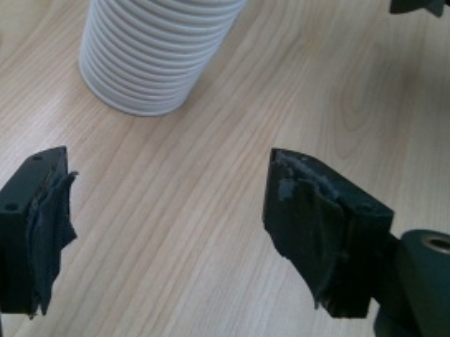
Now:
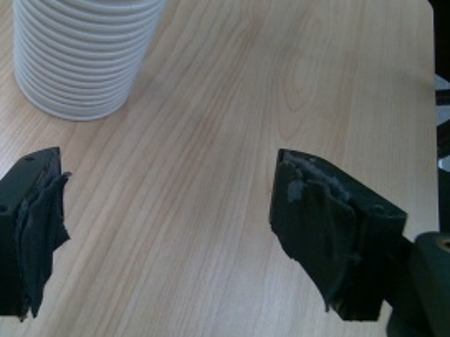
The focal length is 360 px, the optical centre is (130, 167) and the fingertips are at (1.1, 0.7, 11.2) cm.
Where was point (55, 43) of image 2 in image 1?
[126, 37]
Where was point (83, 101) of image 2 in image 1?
[144, 97]
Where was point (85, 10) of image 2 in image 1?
[164, 8]
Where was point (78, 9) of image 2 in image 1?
[158, 5]
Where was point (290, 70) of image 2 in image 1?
[348, 89]
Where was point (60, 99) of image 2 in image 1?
[121, 93]
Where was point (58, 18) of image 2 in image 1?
[136, 12]
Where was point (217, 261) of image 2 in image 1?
[268, 272]
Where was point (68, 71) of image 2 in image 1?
[133, 67]
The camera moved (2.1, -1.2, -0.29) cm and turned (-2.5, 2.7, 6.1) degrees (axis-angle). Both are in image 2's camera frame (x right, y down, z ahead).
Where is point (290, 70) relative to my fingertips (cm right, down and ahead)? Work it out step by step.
Same point in image 1: (348, 89)
Lens distortion: small
Without the rotation = (348, 89) rotated by (2.5, -2.7, -6.1) degrees = (318, 53)
Parallax in x = 318 − 290 = 28 px
Pixels from centre = 318 − 130 = 188 px
Depth = (focal length × move right − pixels from centre × move ahead) / parallax = (360 × 2.1 − 188 × (-0.29)) / 28 = (756 − (-54.52)) / 28 = 810.52 / 28 = 28.9 cm
Right of the camera = (x − centre x) × depth / focal length = (290 − 130) × 28.9 / 360 = 12.8 cm
Down from the camera = (y − centre y) × depth / focal length = (70 − 167) × 28.9 / 360 = -7.8 cm
From the fingertips = (right, down, depth) − fingertips = (12.8, -7.8, 28.9) − (1.1, 0.7, 11.2) = (11.7, -8.5, 17.7) cm
Would the fingertips close on that exact spot? no
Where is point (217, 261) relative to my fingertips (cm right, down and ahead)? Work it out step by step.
Same point in image 1: (268, 272)
Lens distortion: small
Without the rotation = (268, 272) rotated by (2.5, -2.7, -6.1) degrees = (257, 240)
Parallax in x = 257 − 217 = 40 px
Pixels from centre = 257 − 130 = 127 px
Depth = (focal length × move right − pixels from centre × move ahead) / parallax = (360 × 2.1 − 127 × (-0.29)) / 40 = (756 − (-36.83)) / 40 = 792.83 / 40 = 19.8 cm
Right of the camera = (x − centre x) × depth / focal length = (217 − 130) × 19.8 / 360 = 4.8 cm
Down from the camera = (y − centre y) × depth / focal length = (261 − 167) × 19.8 / 360 = 5.2 cm
From the fingertips = (right, down, depth) − fingertips = (4.8, 5.2, 19.8) − (1.1, 0.7, 11.2) = (3.7, 4.5, 8.6) cm
Would the fingertips close on that exact spot? no
